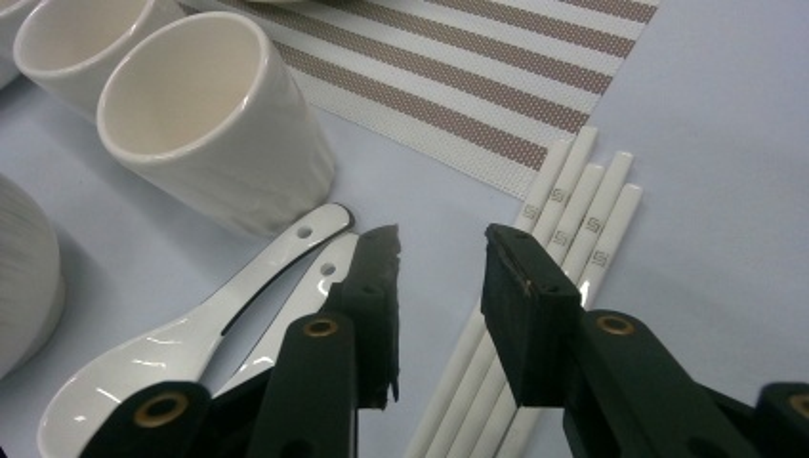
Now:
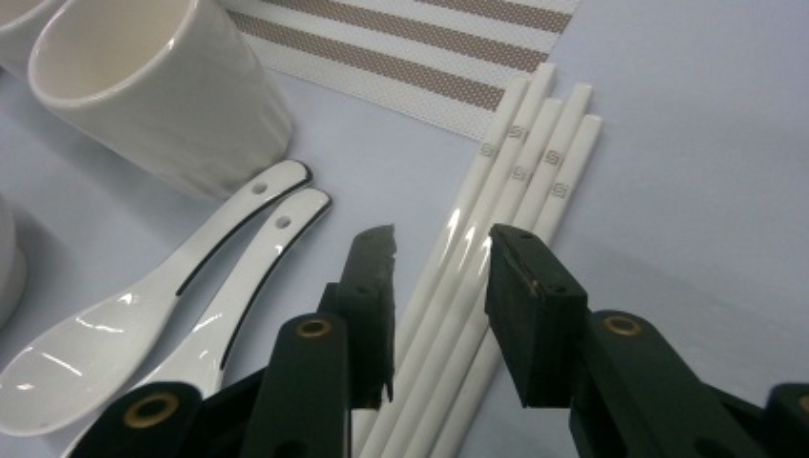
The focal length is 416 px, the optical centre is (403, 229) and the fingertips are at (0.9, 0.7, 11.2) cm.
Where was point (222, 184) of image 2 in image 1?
[267, 225]
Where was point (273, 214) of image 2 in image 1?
[318, 260]
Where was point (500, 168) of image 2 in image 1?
[542, 232]
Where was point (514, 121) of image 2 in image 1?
[556, 183]
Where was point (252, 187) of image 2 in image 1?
[297, 231]
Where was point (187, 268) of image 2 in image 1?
[233, 307]
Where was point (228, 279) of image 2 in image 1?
[273, 322]
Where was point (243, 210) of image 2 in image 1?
[288, 254]
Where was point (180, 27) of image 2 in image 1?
[252, 88]
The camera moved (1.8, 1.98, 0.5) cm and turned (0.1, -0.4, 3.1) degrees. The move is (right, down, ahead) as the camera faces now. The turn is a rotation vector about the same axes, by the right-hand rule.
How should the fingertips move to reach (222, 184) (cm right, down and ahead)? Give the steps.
Same point in image 1: (267, 225)
Lens distortion: small
With the camera's turn undone = (267, 225) rotated by (-0.1, 0.4, -3.1) degrees = (270, 233)
Shift in y = 233 - 184 = 49 px
Pixels from centre = 233 - 229 = 4 px
Depth = (focal length · move down - pixels from centre · move ahead) / shift = (416 · 1.98 - 4 · 0.5) / 49 = (823.68 - 2) / 49 = 821.68 / 49 = 16.8 cm
Right of the camera = (x - centre x) · depth / focal length = (222 - 403) · 16.8 / 416 = -7.3 cm
Down from the camera = (y - centre y) · depth / focal length = (184 - 229) · 16.8 / 416 = -1.8 cm
Offset = (right, down, depth) - fingertips = (-7.3, -1.8, 16.8) - (0.9, 0.7, 11.2) = (-8.2, -2.5, 5.6) cm
Between the fingers? no
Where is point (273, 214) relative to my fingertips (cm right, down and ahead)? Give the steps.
Same point in image 1: (318, 260)
Lens distortion: small
With the camera's turn undone = (318, 260) rotated by (-0.1, 0.4, -3.1) degrees = (323, 265)
Shift in y = 265 - 214 = 51 px
Pixels from centre = 265 - 229 = 36 px
Depth = (focal length · move down - pixels from centre · move ahead) / shift = (416 · 1.98 - 36 · 0.5) / 51 = (823.68 - 18) / 51 = 805.68 / 51 = 15.8 cm
Right of the camera = (x - centre x) · depth / focal length = (273 - 403) · 15.8 / 416 = -4.9 cm
Down from the camera = (y - centre y) · depth / focal length = (214 - 229) · 15.8 / 416 = -0.6 cm
Offset = (right, down, depth) - fingertips = (-4.9, -0.6, 15.8) - (0.9, 0.7, 11.2) = (-5.8, -1.3, 4.6) cm
Between the fingers? no
